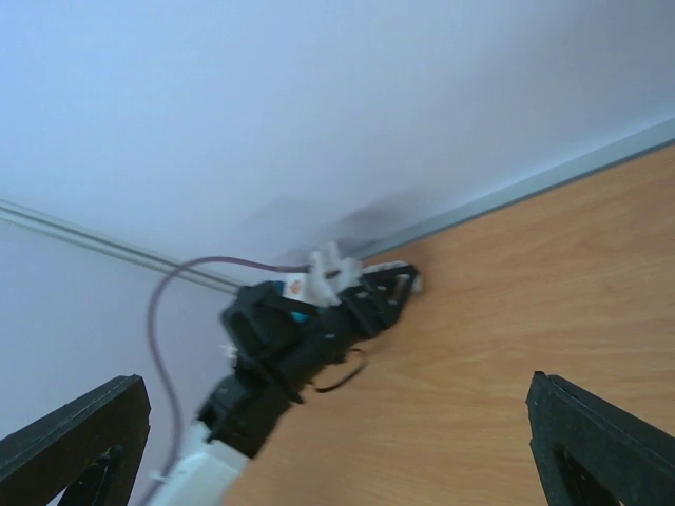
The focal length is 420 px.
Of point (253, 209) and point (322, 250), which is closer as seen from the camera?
point (322, 250)

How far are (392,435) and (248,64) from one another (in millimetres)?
434

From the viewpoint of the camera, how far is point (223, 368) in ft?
2.961

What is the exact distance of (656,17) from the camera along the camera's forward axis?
29.4 cm

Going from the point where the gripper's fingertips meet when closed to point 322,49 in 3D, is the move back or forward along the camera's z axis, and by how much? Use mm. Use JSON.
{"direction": "forward", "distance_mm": 256}

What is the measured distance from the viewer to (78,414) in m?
0.072

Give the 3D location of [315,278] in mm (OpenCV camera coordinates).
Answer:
(-23, 36, 513)

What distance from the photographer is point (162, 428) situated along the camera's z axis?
0.801 meters

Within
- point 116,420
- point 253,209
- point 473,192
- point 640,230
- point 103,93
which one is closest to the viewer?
point 116,420

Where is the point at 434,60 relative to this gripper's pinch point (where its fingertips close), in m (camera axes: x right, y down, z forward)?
(0.083, -0.194, 0.253)

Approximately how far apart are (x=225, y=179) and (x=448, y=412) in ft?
1.311

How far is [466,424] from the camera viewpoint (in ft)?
1.378

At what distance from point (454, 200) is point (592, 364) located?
0.850 ft

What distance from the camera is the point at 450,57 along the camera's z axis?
13.53 inches

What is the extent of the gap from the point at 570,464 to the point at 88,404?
0.092 m

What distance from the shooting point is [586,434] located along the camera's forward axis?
72 mm

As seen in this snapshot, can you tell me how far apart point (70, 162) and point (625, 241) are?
26.31 inches

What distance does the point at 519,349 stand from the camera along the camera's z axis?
0.403m

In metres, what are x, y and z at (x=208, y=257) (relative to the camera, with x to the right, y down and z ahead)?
(-0.255, 0.016, 0.838)

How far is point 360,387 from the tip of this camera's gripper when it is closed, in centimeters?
49.9

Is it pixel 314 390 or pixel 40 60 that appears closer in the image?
pixel 40 60

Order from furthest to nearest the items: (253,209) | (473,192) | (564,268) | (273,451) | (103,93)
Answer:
1. (273,451)
2. (253,209)
3. (473,192)
4. (103,93)
5. (564,268)

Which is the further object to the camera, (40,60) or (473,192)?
(473,192)

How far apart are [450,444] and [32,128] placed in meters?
0.613

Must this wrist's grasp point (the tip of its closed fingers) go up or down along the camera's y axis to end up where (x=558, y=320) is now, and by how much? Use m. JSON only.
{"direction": "down", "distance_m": 0.032}

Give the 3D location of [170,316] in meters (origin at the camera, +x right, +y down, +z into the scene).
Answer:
(-0.343, 0.140, 0.863)

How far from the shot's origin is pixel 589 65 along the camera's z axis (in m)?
0.334
